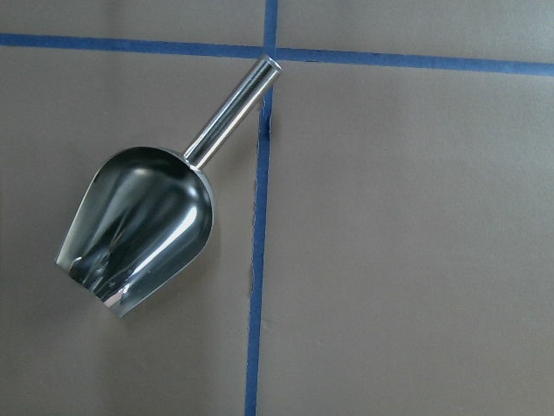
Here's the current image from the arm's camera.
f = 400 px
camera-to-spot at pixel column 71, row 208 distance: 341 millimetres
the spot at pixel column 1, row 118 camera depth: 336 millimetres
the spot at pixel column 449, row 392 observed depth: 354 millimetres
depth of the spot at pixel column 33, row 255: 343 millimetres
estimated 3D distance, the spot at pixel column 449, row 392 to the spot at pixel column 1, row 118: 450 millimetres
